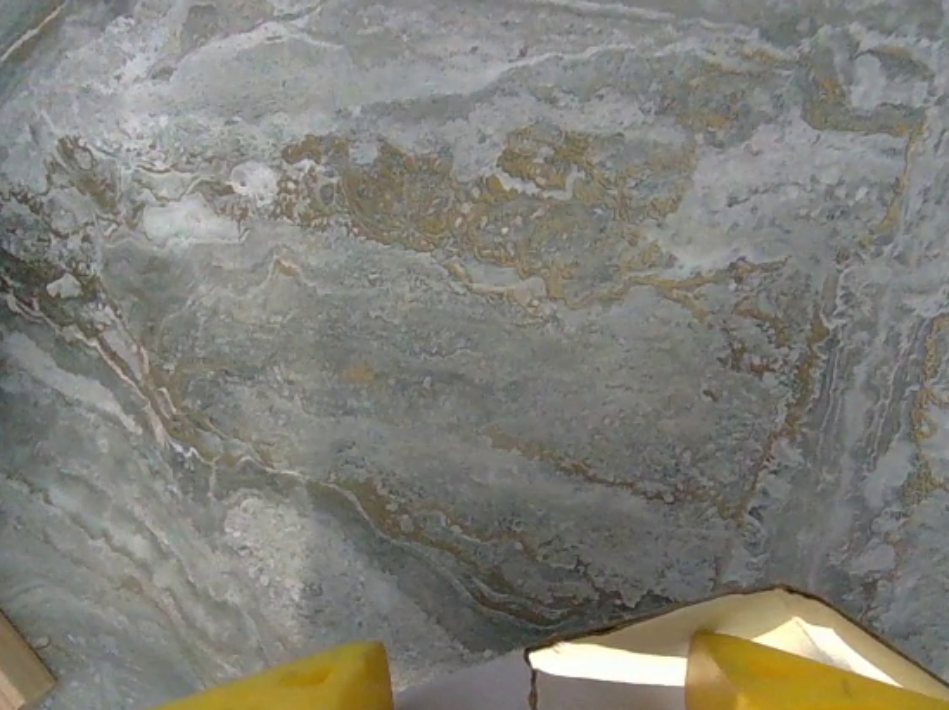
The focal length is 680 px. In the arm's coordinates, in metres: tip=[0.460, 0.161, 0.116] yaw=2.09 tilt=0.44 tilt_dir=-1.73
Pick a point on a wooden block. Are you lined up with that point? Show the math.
Wooden block: at (12, 678)
Going straight down, the gripper lands at: (659, 486)
Gap right in the picture ≈ -0.266 m
Gap up in the picture ≈ -0.100 m
Picture right, in the arm's axes = (cos(yaw), sin(yaw)) = (cos(2.09), sin(2.09)) = (-0.496, 0.868)
Picture up, in the arm's axes = (-sin(yaw), cos(yaw)) = (-0.868, -0.496)
Move = gap right × picture right + gap up × picture up = -0.266 × (-0.496, 0.868) + (-0.100) × (-0.868, -0.496) = (0.219, -0.181) m
Target = tip + move = (0.460, 0.161) + (0.219, -0.181) = (0.679, -0.020) m
Distance to move = √(0.219² + (-0.181)²) = 0.284 m
Lined up (within 0.02 m)? 0.284 ≥ 0.02, so no
